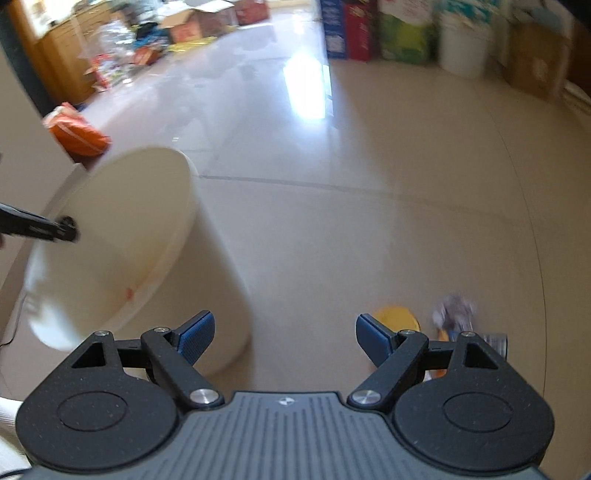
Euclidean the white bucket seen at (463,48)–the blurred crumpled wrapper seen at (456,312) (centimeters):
109.2
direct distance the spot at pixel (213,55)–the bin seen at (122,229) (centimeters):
152.3
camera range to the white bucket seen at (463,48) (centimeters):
73.0
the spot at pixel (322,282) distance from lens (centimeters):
45.6
